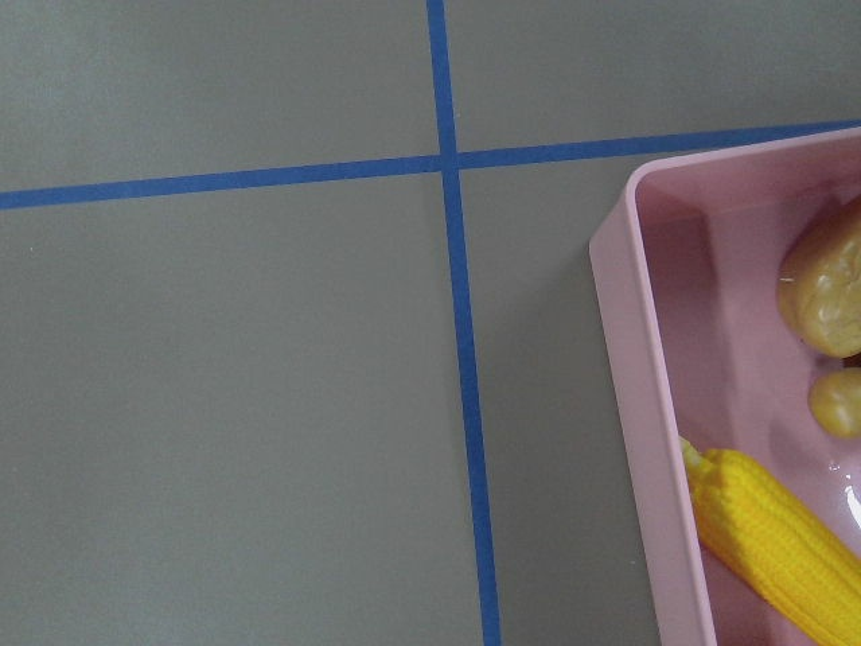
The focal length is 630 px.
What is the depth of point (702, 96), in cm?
36.9
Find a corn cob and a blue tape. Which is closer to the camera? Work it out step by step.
Corn cob: at (755, 525), depth: about 31.6 cm
Blue tape: at (459, 268), depth: about 36.3 cm
Compare the depths: 31.6 < 36.3
Closer to the camera: corn cob
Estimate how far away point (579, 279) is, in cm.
36.3
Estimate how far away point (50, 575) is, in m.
0.354
